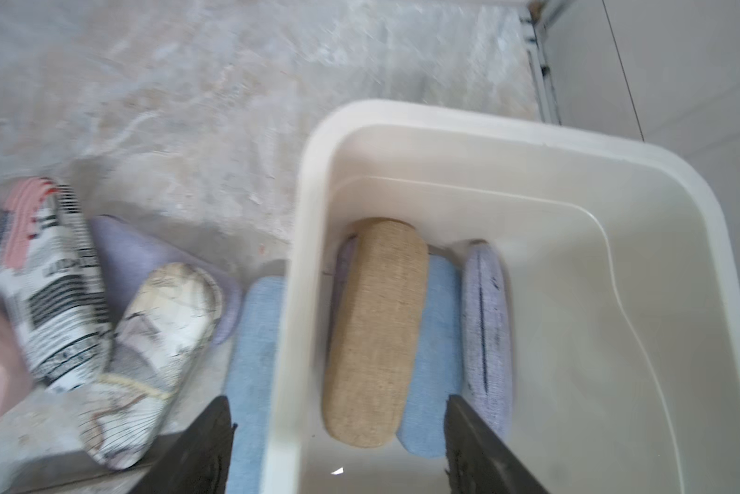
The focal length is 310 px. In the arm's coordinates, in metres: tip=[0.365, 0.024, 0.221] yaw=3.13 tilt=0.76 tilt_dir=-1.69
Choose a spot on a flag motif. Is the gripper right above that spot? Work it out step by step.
Flag motif: pixel (49, 282)
Going straight down, the gripper lands at: (311, 356)
Offset right in the image: about -0.193 m
Offset up in the image: about 0.051 m
Image right, in the arm's axes = (cos(yaw), sin(yaw)) = (cos(3.13), sin(3.13)) = (-1.000, 0.012)
Image up, in the arm's axes = (-sin(yaw), cos(yaw)) = (-0.012, -1.000)
Move = offset right * image right + offset up * image up = -0.193 * (-1.000, 0.012) + 0.051 * (-0.012, -1.000) = (0.192, -0.053) m
New position = tip + move = (0.365, 0.024) + (0.192, -0.053) = (0.557, -0.029) m
Length of the move = sqrt(0.192^2 + (-0.053)^2) = 0.199 m
Lined up (within 0.02 m)? 0.199 >= 0.02, so no
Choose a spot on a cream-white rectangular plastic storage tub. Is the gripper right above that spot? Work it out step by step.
Cream-white rectangular plastic storage tub: pixel (287, 345)
Going straight down, the gripper lands at: (311, 356)
Offset right in the image: about -0.017 m
Offset up in the image: about 0.016 m
Image right, in the arm's axes = (cos(yaw), sin(yaw)) = (cos(3.13), sin(3.13)) = (-1.000, 0.012)
Image up, in the arm's axes = (-sin(yaw), cos(yaw)) = (-0.012, -1.000)
Move = offset right * image right + offset up * image up = -0.017 * (-1.000, 0.012) + 0.016 * (-0.012, -1.000) = (0.017, -0.016) m
New position = tip + move = (0.365, 0.024) + (0.017, -0.016) = (0.382, 0.008) m
Length of the move = sqrt(0.017^2 + (-0.016)^2) = 0.023 m
Lined up (within 0.02 m)? 0.023 >= 0.02, so no
